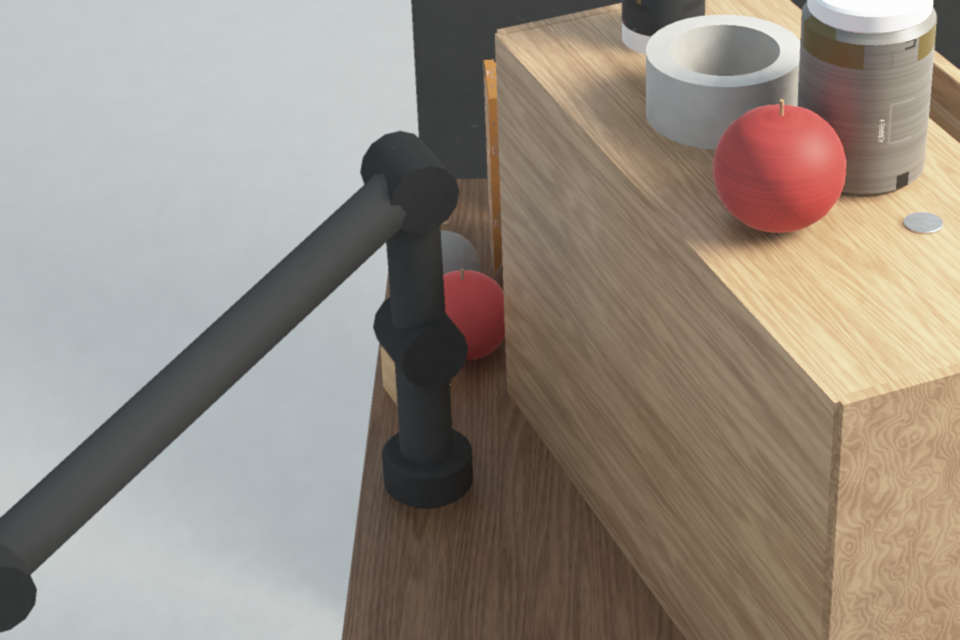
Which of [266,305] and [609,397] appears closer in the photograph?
[266,305]

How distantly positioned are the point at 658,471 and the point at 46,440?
195.5 cm

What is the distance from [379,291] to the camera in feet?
12.332

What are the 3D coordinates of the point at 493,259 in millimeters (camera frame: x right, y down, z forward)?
(12, -53, 2072)

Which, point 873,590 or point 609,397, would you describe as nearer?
point 873,590

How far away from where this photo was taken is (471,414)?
191.7cm

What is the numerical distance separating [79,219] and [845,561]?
2716 mm

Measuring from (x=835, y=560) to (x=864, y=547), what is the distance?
20 mm

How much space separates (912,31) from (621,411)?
14.35 inches

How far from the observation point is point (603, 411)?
68.23 inches

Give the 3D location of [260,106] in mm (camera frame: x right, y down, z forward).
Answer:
(-394, -384, 4281)

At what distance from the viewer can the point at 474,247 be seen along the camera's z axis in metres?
2.128

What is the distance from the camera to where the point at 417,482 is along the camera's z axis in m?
1.799

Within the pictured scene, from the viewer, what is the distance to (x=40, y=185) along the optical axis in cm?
407.3

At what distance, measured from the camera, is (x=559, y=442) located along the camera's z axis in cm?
184.5

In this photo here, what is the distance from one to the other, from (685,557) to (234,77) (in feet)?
9.387

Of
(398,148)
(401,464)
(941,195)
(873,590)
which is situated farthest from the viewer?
(401,464)

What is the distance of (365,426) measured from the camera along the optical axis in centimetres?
346.0

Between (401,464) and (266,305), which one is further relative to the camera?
(401,464)

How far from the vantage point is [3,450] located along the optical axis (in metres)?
3.441

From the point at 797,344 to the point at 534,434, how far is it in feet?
1.666

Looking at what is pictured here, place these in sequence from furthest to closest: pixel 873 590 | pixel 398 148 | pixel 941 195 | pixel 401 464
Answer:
pixel 401 464 → pixel 398 148 → pixel 941 195 → pixel 873 590

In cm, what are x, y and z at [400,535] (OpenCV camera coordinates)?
(-6.0, 16.2, 179.1)
